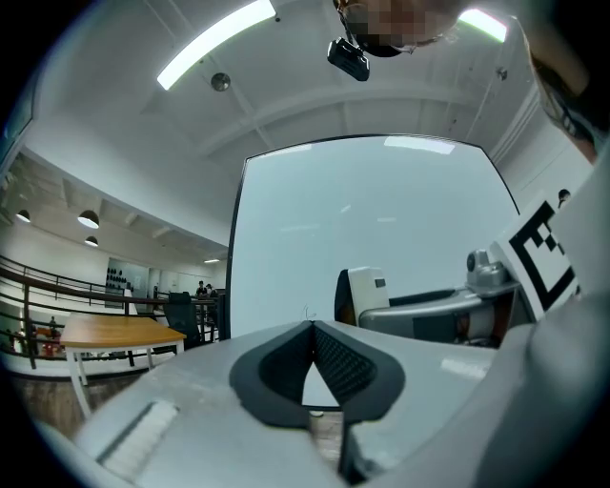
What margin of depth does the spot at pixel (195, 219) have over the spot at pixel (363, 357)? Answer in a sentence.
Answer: Relative to the spot at pixel (363, 357), the spot at pixel (195, 219) is further back by 219.3 cm.
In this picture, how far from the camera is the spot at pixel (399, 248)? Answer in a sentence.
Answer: The depth of the spot at pixel (399, 248) is 32.8 cm.
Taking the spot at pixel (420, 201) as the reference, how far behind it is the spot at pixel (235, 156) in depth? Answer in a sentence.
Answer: The spot at pixel (235, 156) is farther from the camera than the spot at pixel (420, 201) by 172.2 cm.
